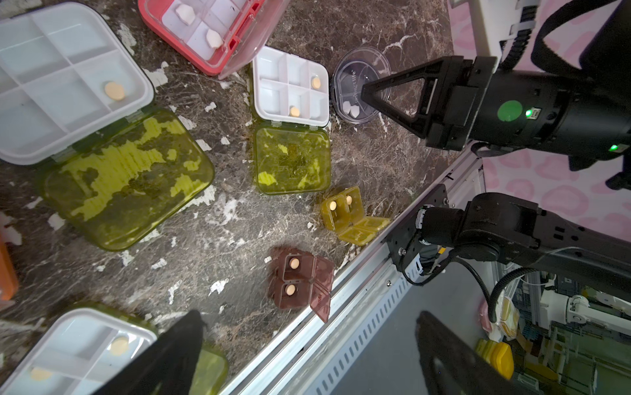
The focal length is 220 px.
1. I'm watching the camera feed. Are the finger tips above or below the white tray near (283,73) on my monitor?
Below.
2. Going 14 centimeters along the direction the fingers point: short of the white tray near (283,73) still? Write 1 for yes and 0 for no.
1
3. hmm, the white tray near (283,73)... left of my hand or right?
Left.
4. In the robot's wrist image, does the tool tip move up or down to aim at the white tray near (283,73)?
Up.
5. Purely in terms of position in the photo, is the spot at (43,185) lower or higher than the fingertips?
Higher.
